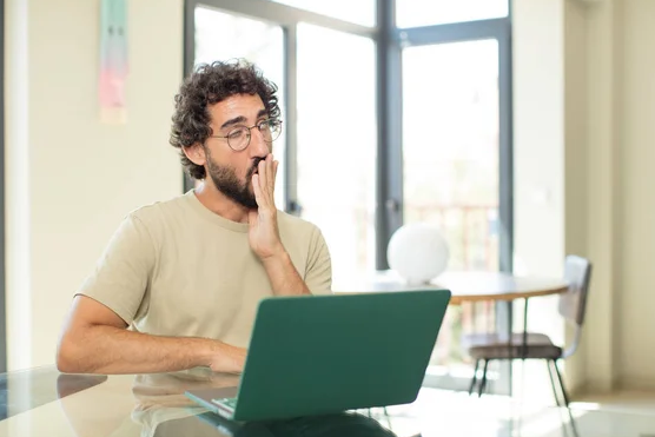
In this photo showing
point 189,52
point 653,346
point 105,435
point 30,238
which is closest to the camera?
point 105,435

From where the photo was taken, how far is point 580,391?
5.29 m

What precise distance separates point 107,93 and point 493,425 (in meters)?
2.77

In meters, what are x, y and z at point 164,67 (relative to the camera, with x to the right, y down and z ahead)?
(-0.71, -0.66, 4.13)

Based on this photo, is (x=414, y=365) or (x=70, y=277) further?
(x=70, y=277)

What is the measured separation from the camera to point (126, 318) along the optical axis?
1.94m

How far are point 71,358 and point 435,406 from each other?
70cm

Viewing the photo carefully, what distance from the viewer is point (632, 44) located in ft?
17.7

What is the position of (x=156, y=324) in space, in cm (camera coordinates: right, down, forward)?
(-37, 23, 204)

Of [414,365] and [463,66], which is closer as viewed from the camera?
[414,365]

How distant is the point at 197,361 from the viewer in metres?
1.76

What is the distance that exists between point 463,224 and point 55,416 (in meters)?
4.39

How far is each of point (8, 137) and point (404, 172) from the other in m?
2.81

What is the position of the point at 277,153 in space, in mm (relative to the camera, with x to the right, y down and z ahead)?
(-268, -347, 5076)

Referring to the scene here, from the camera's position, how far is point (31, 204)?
354 cm

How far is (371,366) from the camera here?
4.50 feet

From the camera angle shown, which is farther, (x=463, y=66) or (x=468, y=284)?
(x=463, y=66)

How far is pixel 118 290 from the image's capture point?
191cm

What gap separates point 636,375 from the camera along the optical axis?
543cm

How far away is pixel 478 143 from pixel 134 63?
234cm

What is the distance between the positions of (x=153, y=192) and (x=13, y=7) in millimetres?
953

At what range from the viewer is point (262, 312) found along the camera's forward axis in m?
1.22

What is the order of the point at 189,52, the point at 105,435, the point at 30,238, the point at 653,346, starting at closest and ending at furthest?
the point at 105,435 < the point at 30,238 < the point at 189,52 < the point at 653,346
